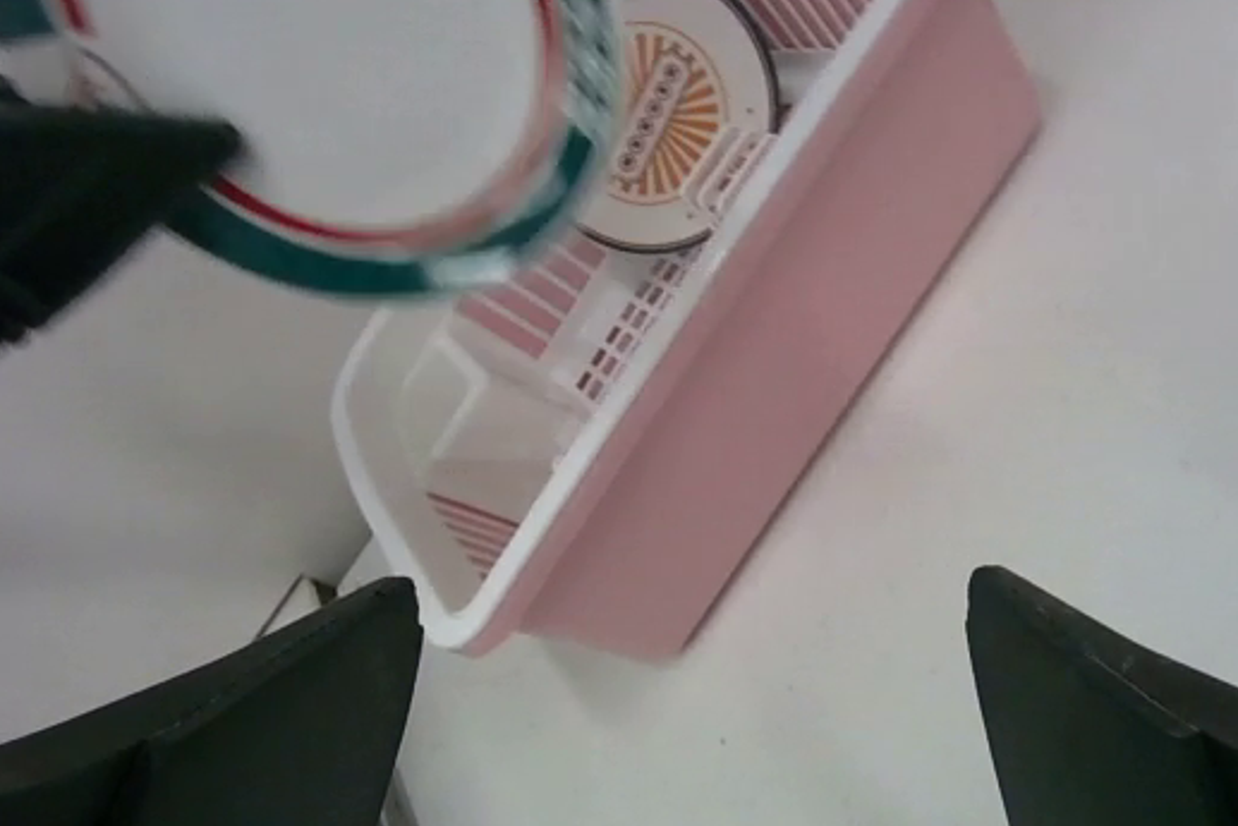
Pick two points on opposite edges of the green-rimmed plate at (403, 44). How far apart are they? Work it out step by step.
True size ≈ 17.9 cm
Opposite edges: (22, 92), (616, 92)
Apparent size = 616 - 22 = 594 px
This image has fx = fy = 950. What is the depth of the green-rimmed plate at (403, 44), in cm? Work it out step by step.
Distance from the camera = focal length * true size / apparent size = 950 * 17.9 / 594 = 28.6 cm
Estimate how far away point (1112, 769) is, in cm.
9.2
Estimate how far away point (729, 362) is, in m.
0.45
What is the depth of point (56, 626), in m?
0.81
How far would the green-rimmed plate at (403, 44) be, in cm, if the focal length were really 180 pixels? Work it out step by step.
Distance from the camera = focal length * true size / apparent size = 180 * 17.9 / 594 = 5.4 cm
